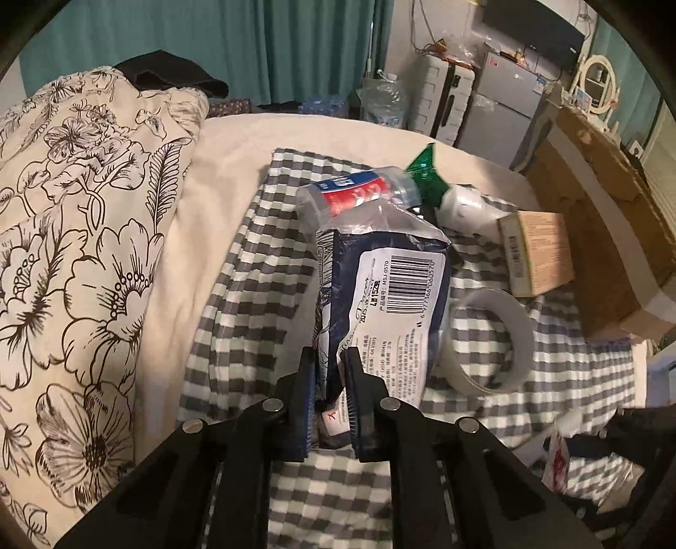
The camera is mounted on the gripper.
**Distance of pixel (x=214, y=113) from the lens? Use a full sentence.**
The z-distance from the camera to pixel (x=214, y=113) is 1.179 m.

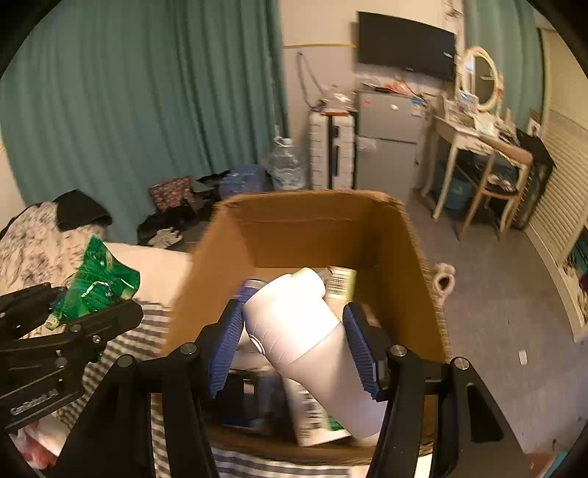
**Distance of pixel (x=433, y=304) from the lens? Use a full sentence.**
The z-distance from the camera to pixel (x=433, y=304) is 0.163 m.

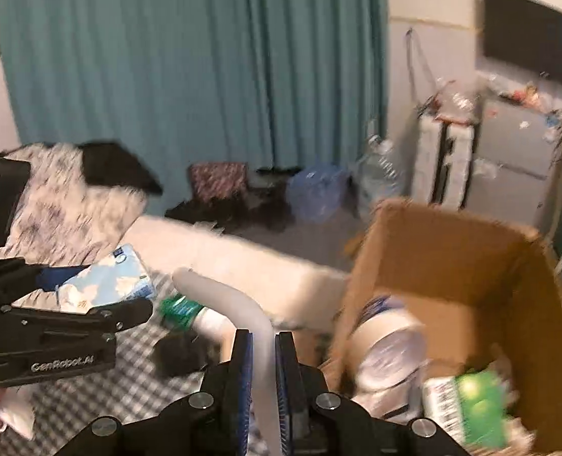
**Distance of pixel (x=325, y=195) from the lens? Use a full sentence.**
The z-distance from the camera to pixel (x=325, y=195) is 1.681 m.

